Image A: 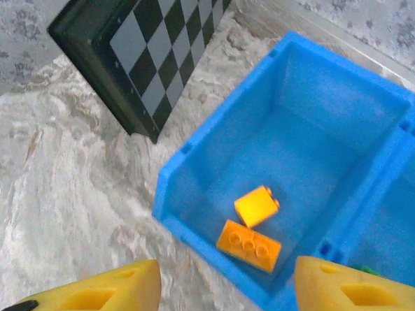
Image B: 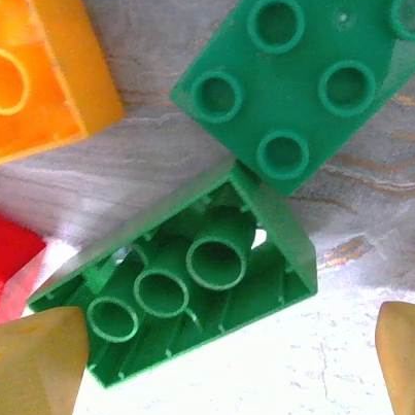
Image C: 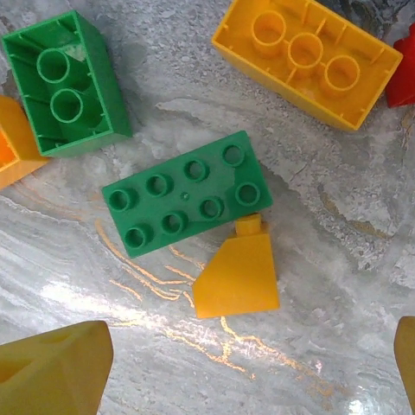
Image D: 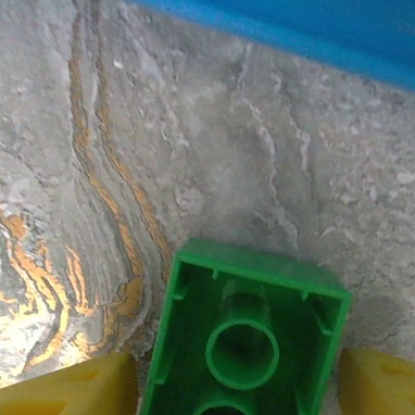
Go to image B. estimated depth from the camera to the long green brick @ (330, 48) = 7.0cm
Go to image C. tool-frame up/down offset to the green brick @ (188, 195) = up 1.9cm
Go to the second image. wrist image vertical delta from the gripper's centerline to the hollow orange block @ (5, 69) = up 5.6cm
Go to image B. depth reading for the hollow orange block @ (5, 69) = 8.3cm
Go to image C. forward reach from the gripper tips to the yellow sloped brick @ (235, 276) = 3.2cm
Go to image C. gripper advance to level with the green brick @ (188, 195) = 5.4cm
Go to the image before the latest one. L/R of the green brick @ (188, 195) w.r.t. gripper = left
